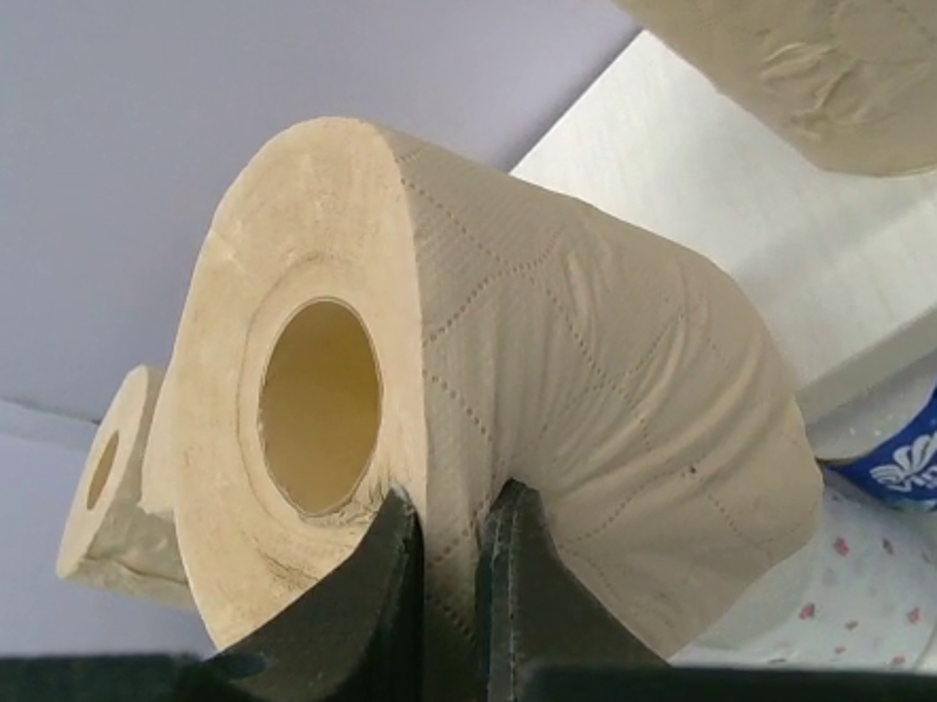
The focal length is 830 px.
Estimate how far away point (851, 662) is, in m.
0.033
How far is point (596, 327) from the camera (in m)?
0.140
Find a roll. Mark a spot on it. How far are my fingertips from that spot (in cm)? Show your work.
Where the fingertips would meet: pixel (463, 505), depth ≈ 14.9 cm
Roll: pixel (418, 321), depth ≈ 11.7 cm
Forward = object depth - fingertip depth = 11.7 - 14.9 = -3.2 cm
Right of the fingertips ≈ -0.5 cm
Down from the fingertips ≈ -3.0 cm
Distance = sqrt(forward^2 + right^2 + down^2) = sqrt((-3.2)^2 + (-0.5)^2 + (-3.0)^2) = 4.4 cm
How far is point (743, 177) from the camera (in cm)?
26.9
